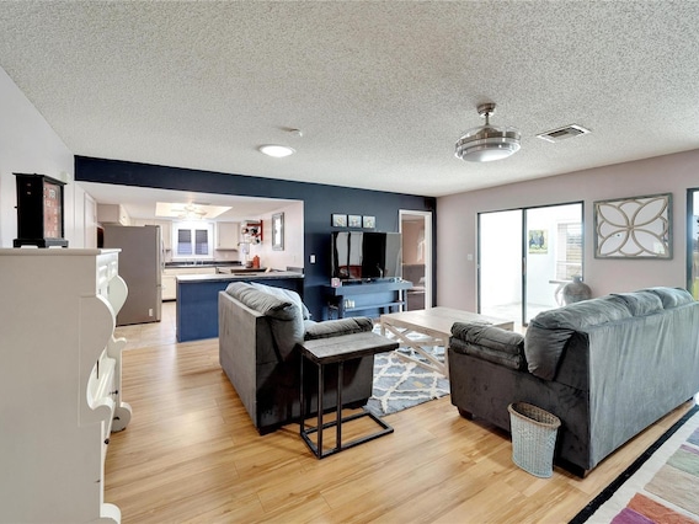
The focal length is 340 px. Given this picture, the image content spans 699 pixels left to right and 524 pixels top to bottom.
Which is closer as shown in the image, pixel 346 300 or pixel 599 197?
pixel 599 197

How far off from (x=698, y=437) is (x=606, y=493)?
3.80ft

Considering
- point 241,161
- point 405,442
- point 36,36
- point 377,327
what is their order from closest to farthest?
point 36,36
point 405,442
point 241,161
point 377,327

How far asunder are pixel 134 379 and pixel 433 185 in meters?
4.89

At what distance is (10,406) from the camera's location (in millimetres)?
1304

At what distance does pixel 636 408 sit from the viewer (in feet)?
7.17

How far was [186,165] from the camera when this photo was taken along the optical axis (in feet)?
14.9

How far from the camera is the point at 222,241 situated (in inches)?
385

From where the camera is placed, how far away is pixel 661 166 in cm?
389

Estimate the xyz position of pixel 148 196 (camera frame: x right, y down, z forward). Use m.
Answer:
(-2.98, -0.98, 5.17)

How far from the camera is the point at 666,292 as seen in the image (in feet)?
8.44

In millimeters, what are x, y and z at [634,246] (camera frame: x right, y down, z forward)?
(3530, -190, 4130)

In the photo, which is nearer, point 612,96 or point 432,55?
point 432,55

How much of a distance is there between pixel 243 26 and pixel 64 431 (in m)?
1.92

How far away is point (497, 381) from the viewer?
7.52 feet

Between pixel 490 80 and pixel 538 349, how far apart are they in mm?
1690

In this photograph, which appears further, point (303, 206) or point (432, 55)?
point (303, 206)

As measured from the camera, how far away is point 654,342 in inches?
89.0

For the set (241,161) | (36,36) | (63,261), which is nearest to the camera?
(63,261)

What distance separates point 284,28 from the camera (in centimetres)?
168

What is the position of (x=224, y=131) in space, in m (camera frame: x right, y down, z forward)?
(-1.14, -1.20, 3.17)

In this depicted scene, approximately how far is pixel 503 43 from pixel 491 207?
14.8 ft

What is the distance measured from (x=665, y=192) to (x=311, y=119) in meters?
4.12
